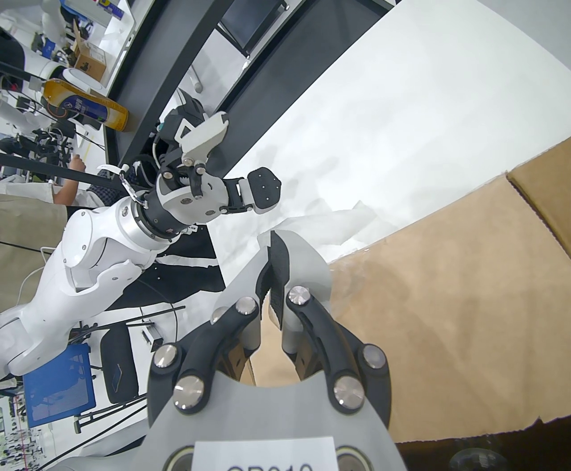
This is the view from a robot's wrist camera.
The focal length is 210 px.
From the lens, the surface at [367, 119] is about 33 cm away.
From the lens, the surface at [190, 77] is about 161 cm away.
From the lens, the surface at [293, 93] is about 67 cm away.
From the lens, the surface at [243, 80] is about 80 cm away.
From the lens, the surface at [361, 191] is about 32 cm away.
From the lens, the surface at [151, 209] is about 23 cm away.
